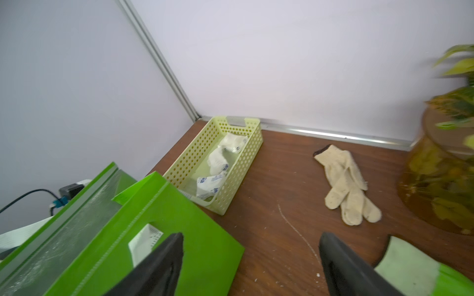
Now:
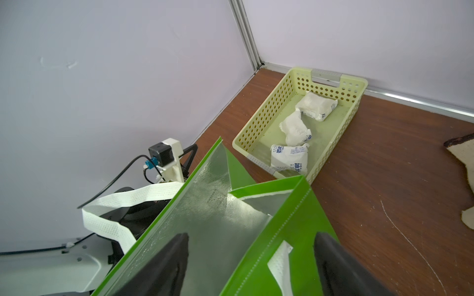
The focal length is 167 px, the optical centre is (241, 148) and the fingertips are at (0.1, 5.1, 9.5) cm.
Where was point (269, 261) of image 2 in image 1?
[131, 239]
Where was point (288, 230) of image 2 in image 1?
[151, 214]
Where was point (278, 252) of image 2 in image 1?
[140, 231]
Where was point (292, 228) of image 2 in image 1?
[157, 214]
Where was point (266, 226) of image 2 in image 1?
[122, 209]
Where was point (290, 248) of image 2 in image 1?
[159, 233]
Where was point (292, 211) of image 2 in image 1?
[151, 198]
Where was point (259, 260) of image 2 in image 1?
[120, 238]
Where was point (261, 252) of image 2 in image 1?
[122, 231]
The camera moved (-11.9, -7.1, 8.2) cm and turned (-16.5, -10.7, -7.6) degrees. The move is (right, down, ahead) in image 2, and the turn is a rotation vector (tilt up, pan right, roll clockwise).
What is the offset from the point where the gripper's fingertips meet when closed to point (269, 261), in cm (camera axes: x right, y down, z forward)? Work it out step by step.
Same point in image 1: (131, 239)
Lens distortion: small
With the camera's turn undone = (131, 239) rotated by (16.5, 10.7, 7.6) degrees = (172, 168)
Shift in x = 172 - 269 = -97 px
Pixels from centre = 172 - 241 = -69 px
Depth = (focal length * move right - pixels from centre * move ahead) / shift = (167 * (-11.9) - (-69) * 8.2) / (-97) = (-1987.3 - (-565.8)) / (-97) = -1421.5 / (-97) = 14.7 cm
Right of the camera ~ 2.4 cm
Down from the camera ~ 9.4 cm
From the fingertips = (right, down, depth) - fingertips = (2.4, 9.4, 14.7) - (0.1, 5.1, 9.5) = (2.3, 4.3, 5.2) cm
Between the fingers? no
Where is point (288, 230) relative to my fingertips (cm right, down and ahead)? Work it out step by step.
Same point in image 1: (151, 214)
Lens distortion: small
With the camera's turn undone = (151, 214) rotated by (16.5, 10.7, 7.6) degrees = (188, 151)
Shift in x = 188 - 288 = -100 px
Pixels from centre = 188 - 241 = -53 px
Depth = (focal length * move right - pixels from centre * move ahead) / shift = (167 * (-11.9) - (-53) * 8.2) / (-100) = (-1987.3 - (-434.6)) / (-100) = -1552.7 / (-100) = 15.5 cm
Right of the camera ~ 4.3 cm
Down from the camera ~ 7.1 cm
From the fingertips = (right, down, depth) - fingertips = (4.3, 7.1, 15.5) - (0.1, 5.1, 9.5) = (4.2, 2.0, 6.0) cm
Between the fingers? no
